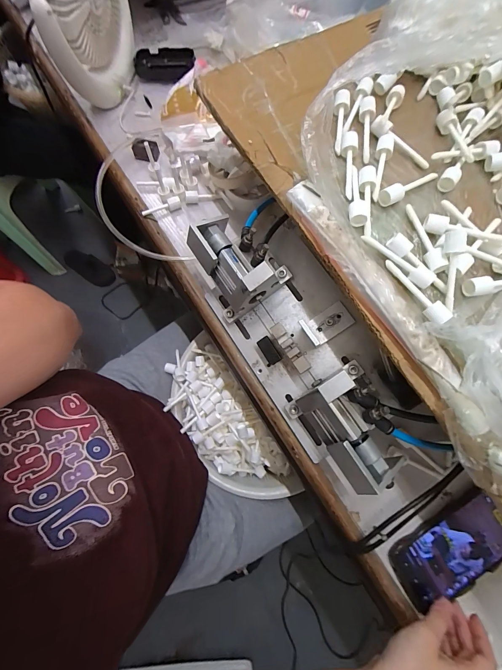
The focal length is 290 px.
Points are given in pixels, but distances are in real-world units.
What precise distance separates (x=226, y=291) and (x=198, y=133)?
297mm

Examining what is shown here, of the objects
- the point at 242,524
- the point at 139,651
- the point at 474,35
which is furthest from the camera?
the point at 139,651

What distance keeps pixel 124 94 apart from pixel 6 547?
0.689 m

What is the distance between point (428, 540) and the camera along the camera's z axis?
372mm

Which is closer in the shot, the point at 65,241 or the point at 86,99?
the point at 86,99

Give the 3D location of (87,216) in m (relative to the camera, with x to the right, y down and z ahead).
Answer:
(-0.726, -0.524, 1.305)

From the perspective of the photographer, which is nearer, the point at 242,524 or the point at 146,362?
the point at 242,524

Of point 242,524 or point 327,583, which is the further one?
point 327,583

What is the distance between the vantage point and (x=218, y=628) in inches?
35.66

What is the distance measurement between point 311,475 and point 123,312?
1.037 meters

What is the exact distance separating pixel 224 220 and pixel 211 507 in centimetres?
46.0

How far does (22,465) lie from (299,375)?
300 millimetres

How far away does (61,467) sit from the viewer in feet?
0.766

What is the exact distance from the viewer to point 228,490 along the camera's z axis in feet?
1.757

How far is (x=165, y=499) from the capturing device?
0.359 metres

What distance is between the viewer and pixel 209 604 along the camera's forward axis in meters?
0.975

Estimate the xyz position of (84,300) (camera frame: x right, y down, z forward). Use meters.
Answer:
(-0.676, -0.140, 1.197)

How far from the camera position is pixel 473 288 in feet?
0.987

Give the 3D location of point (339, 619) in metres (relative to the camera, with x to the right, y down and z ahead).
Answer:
(0.261, 0.839, 0.868)

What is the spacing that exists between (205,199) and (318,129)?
23.0 centimetres

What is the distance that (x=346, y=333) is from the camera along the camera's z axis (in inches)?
15.18

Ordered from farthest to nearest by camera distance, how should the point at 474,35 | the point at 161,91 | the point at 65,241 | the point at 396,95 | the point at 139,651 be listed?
1. the point at 65,241
2. the point at 139,651
3. the point at 161,91
4. the point at 396,95
5. the point at 474,35

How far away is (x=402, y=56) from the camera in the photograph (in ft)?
0.965
